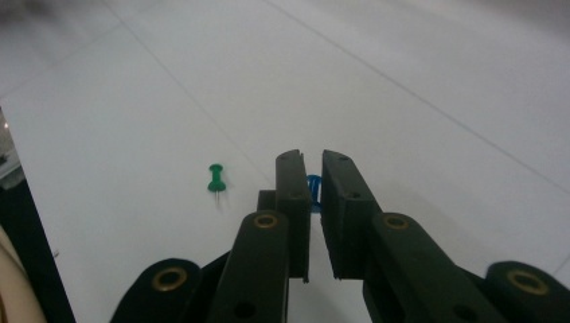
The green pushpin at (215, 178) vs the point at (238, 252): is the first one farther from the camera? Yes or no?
Yes.

